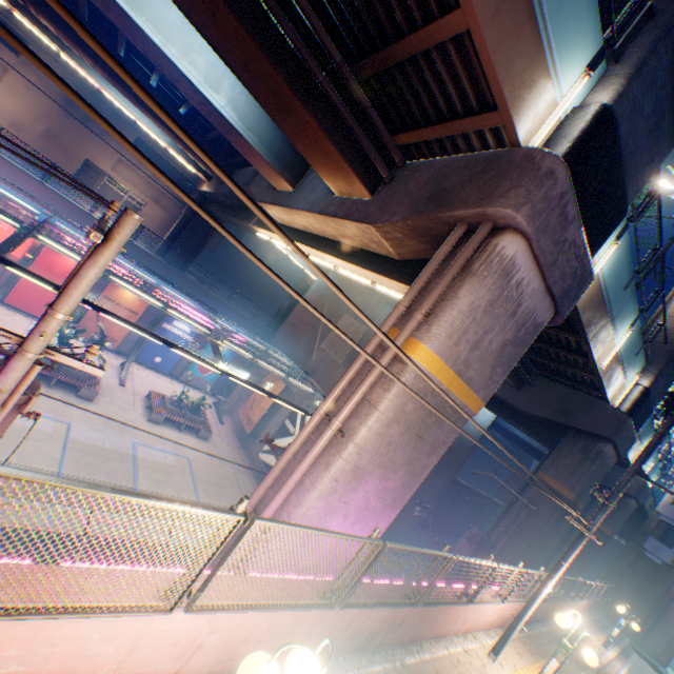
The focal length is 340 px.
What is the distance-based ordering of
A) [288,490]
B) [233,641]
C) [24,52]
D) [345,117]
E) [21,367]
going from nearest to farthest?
[24,52] → [21,367] → [233,641] → [288,490] → [345,117]

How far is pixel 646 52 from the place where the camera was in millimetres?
6477

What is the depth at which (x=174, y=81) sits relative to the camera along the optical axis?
38.4ft

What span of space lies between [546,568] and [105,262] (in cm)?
3266

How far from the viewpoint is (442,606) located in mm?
7309

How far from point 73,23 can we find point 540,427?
826 inches

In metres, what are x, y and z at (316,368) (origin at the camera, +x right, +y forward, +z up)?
(-1.43, 23.53, -2.17)

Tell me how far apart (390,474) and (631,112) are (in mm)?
8869

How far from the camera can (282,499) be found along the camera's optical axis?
652cm

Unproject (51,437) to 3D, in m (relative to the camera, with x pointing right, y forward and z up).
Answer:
(-11.57, 13.63, -4.07)

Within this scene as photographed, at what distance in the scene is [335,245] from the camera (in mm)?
12164

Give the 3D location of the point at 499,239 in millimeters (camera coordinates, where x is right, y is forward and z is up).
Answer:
(3119, 6461, 1868)

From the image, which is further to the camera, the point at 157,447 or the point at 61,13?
the point at 157,447

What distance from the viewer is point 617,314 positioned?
1184 centimetres

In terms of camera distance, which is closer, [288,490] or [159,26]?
[288,490]

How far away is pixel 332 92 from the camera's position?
737 cm

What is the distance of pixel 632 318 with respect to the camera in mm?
12672

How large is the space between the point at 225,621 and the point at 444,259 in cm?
684

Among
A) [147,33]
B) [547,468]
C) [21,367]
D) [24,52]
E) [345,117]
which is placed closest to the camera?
[24,52]

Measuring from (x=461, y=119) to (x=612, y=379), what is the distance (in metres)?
13.3

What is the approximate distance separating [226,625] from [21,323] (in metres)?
22.9

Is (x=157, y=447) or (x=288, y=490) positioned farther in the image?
(x=157, y=447)

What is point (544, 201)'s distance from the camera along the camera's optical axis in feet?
20.5
